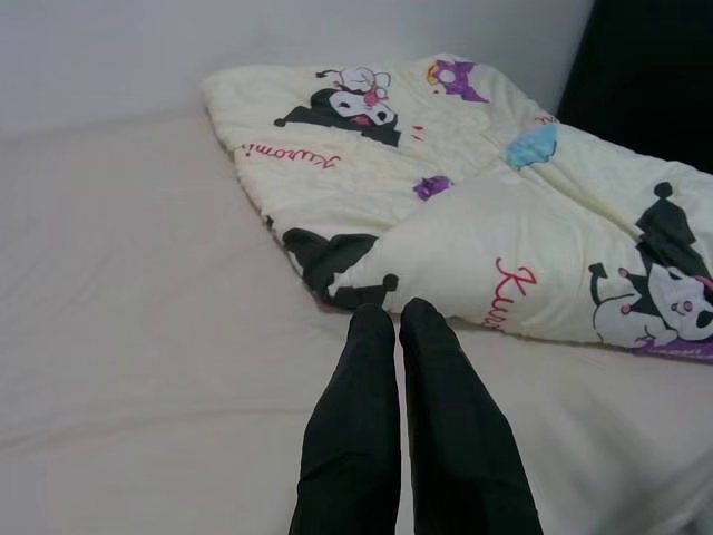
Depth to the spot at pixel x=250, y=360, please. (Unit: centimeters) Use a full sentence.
The spot at pixel x=250, y=360 is at a depth of 47.3 cm.
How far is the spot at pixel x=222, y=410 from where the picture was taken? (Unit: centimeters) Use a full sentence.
The spot at pixel x=222, y=410 sits 43.5 cm from the camera.
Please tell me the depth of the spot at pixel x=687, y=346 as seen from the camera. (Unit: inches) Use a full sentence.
Seen from the camera, the spot at pixel x=687, y=346 lies at a depth of 19.0 in.
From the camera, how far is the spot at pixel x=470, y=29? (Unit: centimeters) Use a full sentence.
From the viewpoint of this photo, the spot at pixel x=470, y=29 is 102.6 cm away.
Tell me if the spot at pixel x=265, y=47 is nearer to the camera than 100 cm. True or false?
True
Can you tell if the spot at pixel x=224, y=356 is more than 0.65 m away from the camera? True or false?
False
